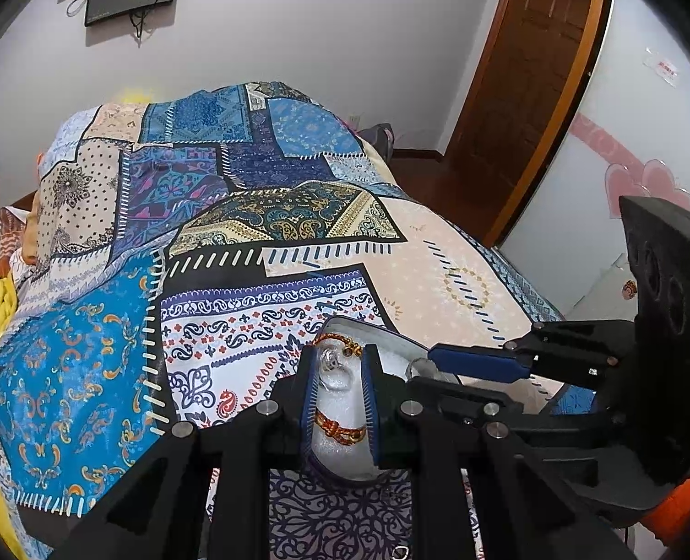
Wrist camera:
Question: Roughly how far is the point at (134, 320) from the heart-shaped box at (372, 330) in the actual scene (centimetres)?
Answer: ~17.5 cm

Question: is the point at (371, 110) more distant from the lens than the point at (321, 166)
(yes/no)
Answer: yes

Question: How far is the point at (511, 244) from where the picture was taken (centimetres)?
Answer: ~113.0 cm

